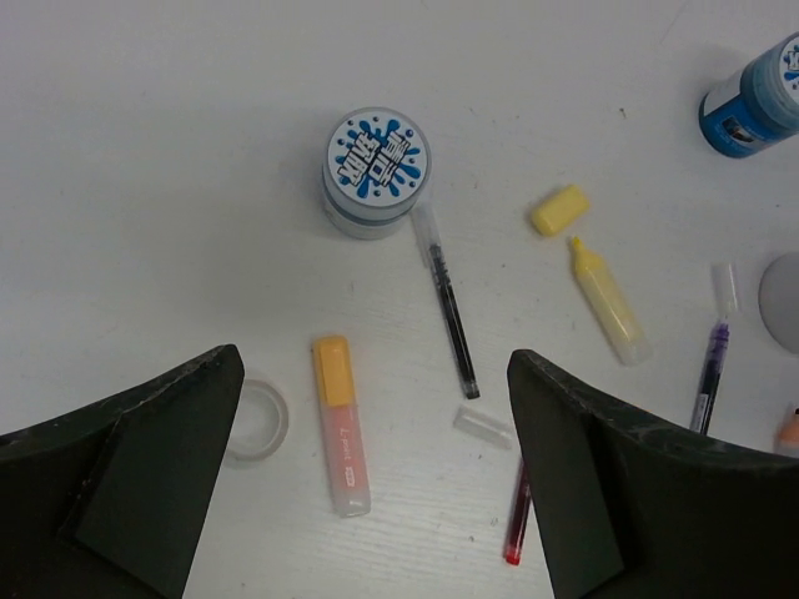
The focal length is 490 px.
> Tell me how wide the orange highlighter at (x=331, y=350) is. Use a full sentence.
The orange highlighter at (x=331, y=350) measures 24 mm across.
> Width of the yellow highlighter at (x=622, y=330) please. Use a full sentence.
The true width of the yellow highlighter at (x=622, y=330) is 24 mm.
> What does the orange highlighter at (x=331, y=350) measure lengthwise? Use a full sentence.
The overall length of the orange highlighter at (x=331, y=350) works out to 119 mm.
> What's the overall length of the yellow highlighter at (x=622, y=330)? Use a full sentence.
In real life, the yellow highlighter at (x=622, y=330) is about 103 mm long.
